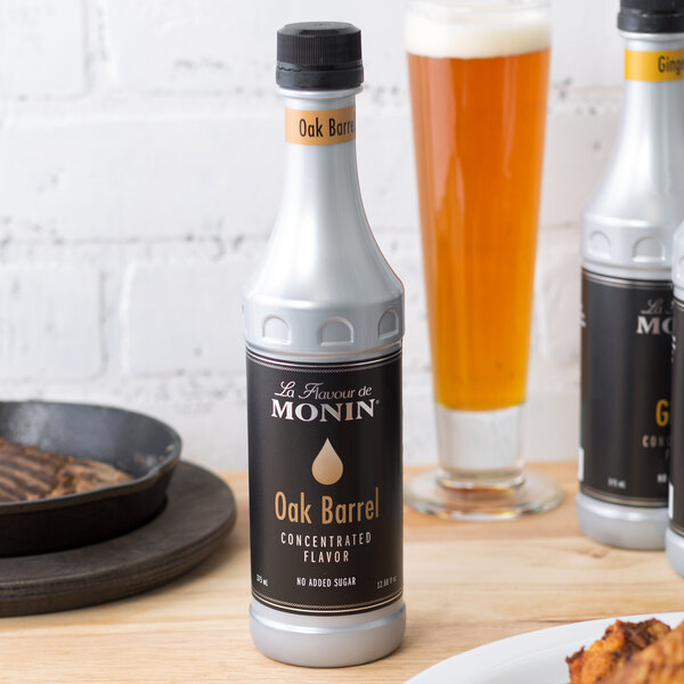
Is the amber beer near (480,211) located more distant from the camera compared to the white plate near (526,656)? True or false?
True.

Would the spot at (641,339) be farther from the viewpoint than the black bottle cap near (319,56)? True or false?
True.

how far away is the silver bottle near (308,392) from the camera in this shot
Around 680 millimeters.

